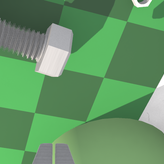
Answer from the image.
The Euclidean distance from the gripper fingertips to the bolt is 1.9 in.
